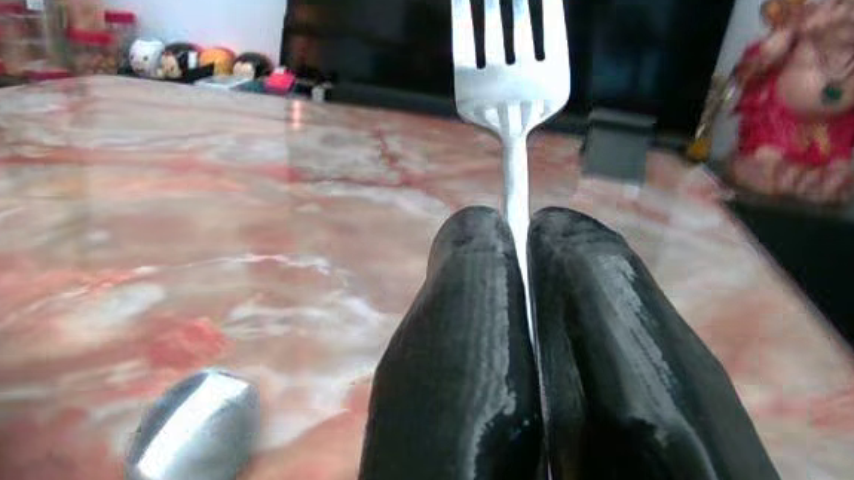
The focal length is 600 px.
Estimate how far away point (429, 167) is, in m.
0.61
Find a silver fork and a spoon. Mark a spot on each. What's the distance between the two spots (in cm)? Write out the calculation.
Silver fork: pixel (507, 98), depth ≈ 11.6 cm
Spoon: pixel (193, 443), depth ≈ 19.5 cm
Gap in the image plane ≈ 12.9 cm
Depth gap = 19.5 - 11.6 = 7.9 cm
Straight-line distance = √(gap in the image plane² + depth gap²) = √(12.9² + 7.9²) = 15.1 cm
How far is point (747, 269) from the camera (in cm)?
44.4
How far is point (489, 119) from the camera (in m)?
0.12
